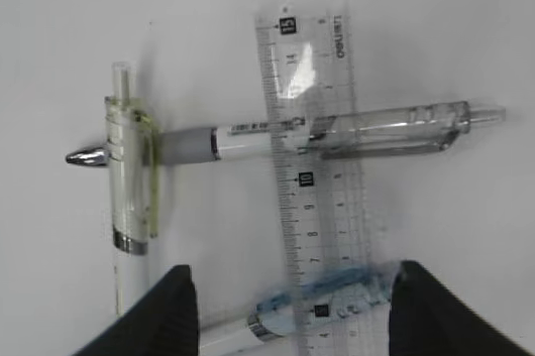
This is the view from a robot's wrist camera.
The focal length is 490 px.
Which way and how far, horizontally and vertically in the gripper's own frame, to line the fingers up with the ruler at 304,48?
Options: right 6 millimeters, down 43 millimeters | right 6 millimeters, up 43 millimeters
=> right 6 millimeters, up 43 millimeters
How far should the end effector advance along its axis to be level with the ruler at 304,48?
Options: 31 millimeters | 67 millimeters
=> 67 millimeters
